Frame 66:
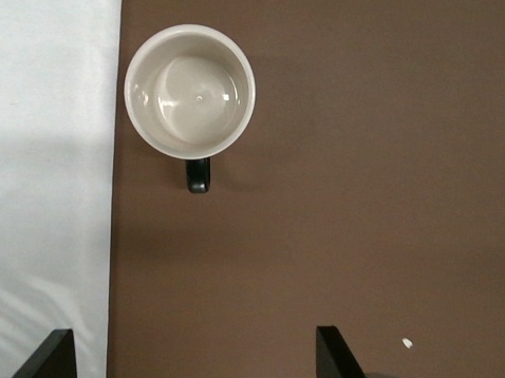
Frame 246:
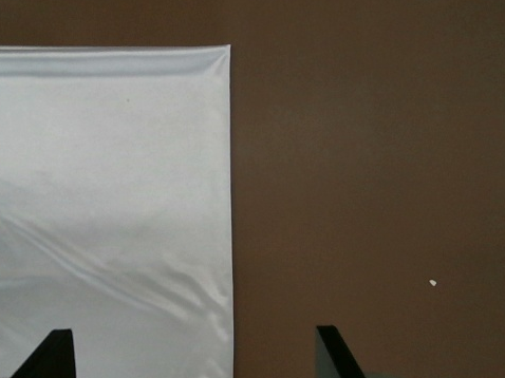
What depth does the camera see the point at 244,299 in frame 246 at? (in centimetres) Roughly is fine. 55 cm
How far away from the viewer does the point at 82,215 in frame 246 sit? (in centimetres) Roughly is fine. 53 cm
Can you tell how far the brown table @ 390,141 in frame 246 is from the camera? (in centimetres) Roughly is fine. 55 cm
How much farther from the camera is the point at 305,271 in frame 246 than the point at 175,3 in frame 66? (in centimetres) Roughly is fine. 20 cm
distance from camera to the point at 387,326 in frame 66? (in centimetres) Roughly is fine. 42 cm
